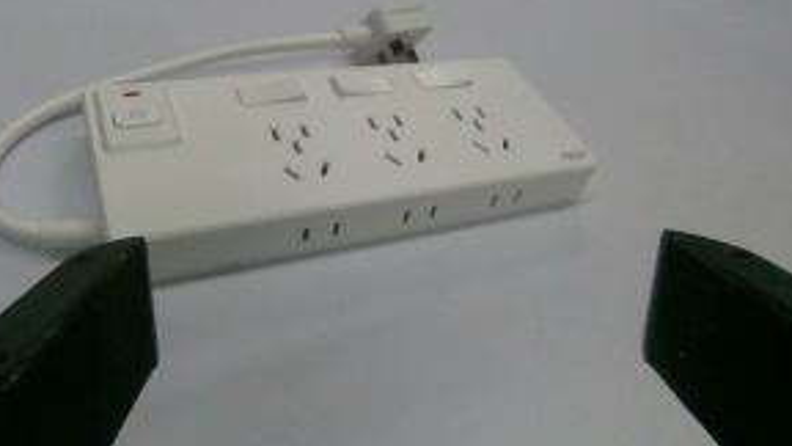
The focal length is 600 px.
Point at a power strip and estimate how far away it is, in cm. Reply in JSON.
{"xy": [284, 166], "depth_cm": 23.4}
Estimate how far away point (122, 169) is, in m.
0.219
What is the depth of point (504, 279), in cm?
24.9
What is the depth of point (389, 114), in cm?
26.7
